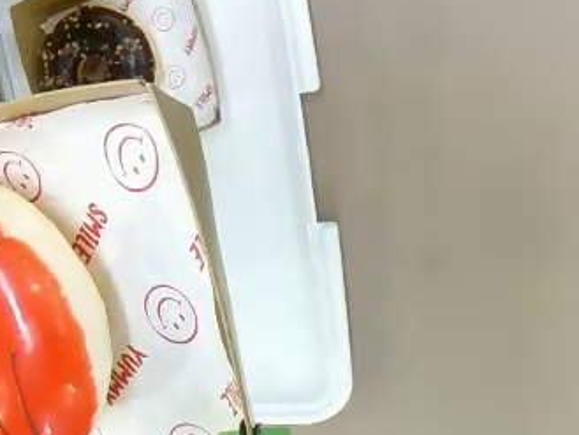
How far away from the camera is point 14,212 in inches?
6.08

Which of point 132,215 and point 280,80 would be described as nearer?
point 132,215

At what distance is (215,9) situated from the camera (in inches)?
17.67

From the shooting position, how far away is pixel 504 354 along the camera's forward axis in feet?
1.705

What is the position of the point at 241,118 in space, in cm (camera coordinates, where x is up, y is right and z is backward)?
(7.4, -3.4, -47.5)

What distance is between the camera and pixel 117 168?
0.510 ft

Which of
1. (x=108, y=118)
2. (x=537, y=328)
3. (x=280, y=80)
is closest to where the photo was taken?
(x=108, y=118)

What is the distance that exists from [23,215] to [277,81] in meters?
0.328

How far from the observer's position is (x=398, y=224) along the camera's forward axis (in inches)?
19.47

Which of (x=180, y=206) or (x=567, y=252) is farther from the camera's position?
(x=567, y=252)

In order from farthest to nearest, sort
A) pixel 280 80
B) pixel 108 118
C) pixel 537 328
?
1. pixel 537 328
2. pixel 280 80
3. pixel 108 118

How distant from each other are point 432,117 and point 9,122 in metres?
0.357

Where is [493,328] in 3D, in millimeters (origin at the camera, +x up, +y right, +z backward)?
(-89, 173, -513)

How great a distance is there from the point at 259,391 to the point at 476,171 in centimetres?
26.5

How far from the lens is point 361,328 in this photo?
52.7cm

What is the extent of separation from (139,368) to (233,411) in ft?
0.098

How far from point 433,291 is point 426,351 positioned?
0.056 meters

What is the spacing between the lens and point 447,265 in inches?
19.70

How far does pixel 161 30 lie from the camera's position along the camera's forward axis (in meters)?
0.455

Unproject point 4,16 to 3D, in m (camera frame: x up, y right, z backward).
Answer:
(0.165, -0.220, -0.456)

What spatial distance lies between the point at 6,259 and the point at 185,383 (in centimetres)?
6.1

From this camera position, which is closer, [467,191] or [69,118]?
[69,118]

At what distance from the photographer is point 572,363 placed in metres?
0.514
